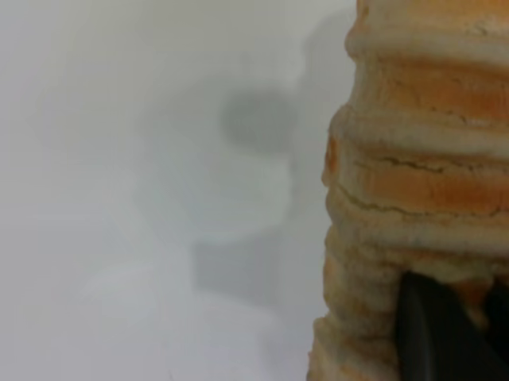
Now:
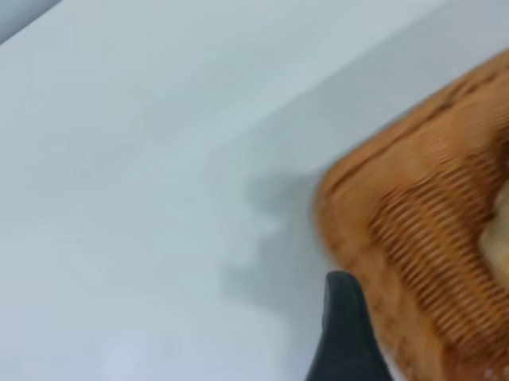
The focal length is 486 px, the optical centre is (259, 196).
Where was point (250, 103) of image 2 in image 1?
out of view
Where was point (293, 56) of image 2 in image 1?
out of view
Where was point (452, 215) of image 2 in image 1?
out of view
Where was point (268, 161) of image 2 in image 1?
out of view
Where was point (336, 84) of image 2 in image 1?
out of view
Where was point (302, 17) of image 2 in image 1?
out of view
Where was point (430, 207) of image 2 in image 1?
out of view
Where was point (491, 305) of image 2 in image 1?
out of view
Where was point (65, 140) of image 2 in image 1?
out of view
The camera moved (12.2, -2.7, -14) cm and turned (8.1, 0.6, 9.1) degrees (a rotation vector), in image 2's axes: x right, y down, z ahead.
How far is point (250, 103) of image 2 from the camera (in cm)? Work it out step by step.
Match in image 1: out of view, so can't triangulate
Depth by eye ≈ 38.4 cm
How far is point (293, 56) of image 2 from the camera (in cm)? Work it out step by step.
Match in image 1: out of view, so can't triangulate
Depth by eye ≈ 38.1 cm
